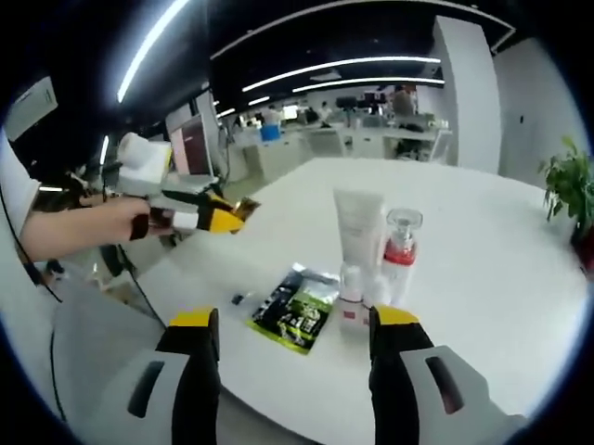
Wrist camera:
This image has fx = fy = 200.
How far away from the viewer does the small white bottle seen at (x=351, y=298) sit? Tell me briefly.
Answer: That's 8.0 inches.
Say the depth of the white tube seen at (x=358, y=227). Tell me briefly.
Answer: The white tube seen at (x=358, y=227) sits about 8.5 inches away.
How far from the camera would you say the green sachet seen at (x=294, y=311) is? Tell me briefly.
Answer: The green sachet seen at (x=294, y=311) sits about 11.7 inches away.
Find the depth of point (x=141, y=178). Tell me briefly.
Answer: Depth: 7.0 inches.
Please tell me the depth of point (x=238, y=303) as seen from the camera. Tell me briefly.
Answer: It's roughly 13.1 inches from the lens.
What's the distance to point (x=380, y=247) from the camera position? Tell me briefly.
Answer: Roughly 8.4 inches.
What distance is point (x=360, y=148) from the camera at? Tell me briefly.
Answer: 87.2 inches.
